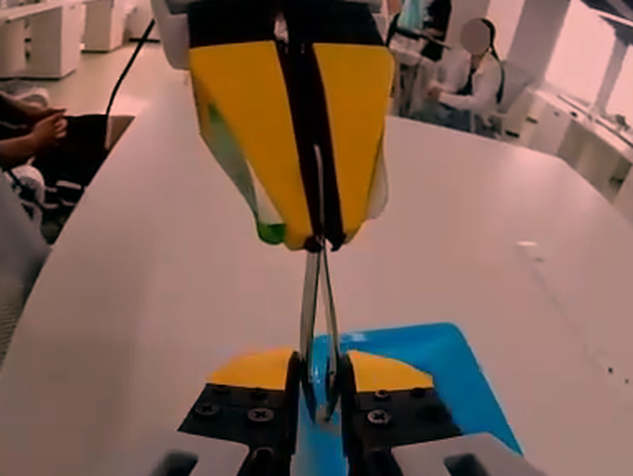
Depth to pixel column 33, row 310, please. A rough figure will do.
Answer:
22 centimetres
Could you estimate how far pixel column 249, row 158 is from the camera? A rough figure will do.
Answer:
8 centimetres
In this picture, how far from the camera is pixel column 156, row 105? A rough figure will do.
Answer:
56 centimetres
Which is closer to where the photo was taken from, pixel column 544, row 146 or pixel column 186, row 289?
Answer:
pixel column 186, row 289
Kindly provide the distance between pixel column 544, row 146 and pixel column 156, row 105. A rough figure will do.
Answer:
310 centimetres
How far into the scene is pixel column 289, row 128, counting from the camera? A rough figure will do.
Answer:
8 centimetres
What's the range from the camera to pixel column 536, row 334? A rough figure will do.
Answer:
33 centimetres
